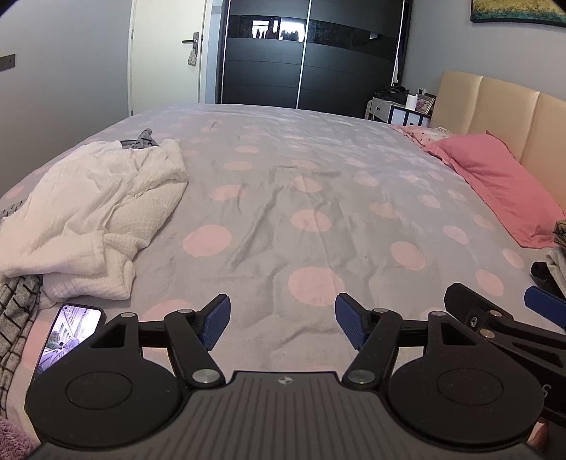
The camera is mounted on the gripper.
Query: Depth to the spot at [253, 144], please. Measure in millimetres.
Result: I'd estimate 790 mm.
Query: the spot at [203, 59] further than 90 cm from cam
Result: Yes.
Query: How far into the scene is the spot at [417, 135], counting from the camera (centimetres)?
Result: 123.4 cm from the camera.
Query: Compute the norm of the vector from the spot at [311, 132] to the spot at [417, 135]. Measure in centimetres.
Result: 66.2 cm
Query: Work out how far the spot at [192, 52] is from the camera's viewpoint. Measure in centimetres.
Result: About 191.2 cm from the camera.
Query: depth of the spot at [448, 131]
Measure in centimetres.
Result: Around 135.0 cm.
